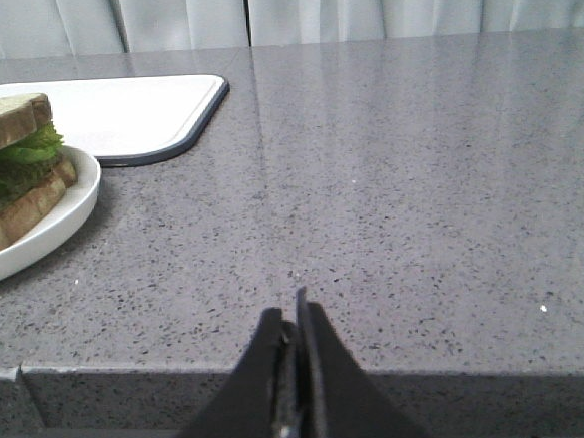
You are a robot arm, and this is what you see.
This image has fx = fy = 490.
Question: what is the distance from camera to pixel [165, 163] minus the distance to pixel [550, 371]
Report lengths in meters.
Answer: 0.192 m.

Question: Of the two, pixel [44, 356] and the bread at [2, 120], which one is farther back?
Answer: The bread at [2, 120].

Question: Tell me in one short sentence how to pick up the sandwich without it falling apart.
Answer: Grip it gently across both slices of bread so the filling stays in place without being crushed.

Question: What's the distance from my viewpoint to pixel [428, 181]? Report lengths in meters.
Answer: 0.331 m.

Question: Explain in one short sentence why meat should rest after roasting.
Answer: Resting lets the juices settle back through the meat so it stays moist when cut.

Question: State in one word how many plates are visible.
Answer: One

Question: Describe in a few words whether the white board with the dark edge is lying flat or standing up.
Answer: Lying flat

